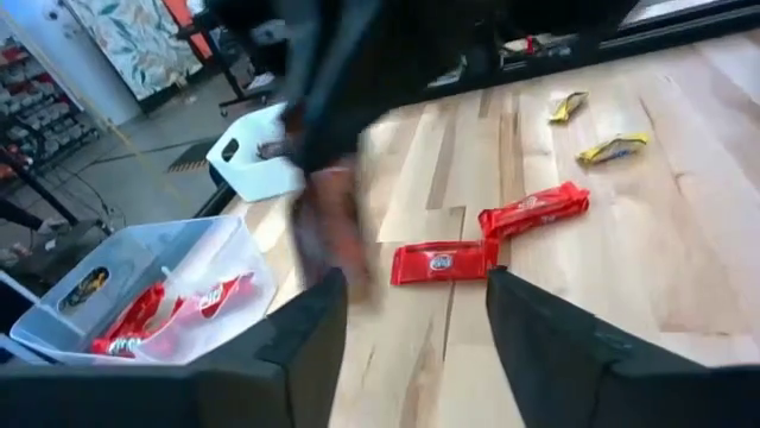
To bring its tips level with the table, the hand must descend 159 mm.
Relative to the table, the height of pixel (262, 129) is 61 mm.
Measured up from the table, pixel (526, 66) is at 19 mm.
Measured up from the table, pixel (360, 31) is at 216 mm.
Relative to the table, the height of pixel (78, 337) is 38 mm.
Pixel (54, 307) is 72 mm above the table.
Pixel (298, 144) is 196 mm above the table.
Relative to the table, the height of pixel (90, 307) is 48 mm.
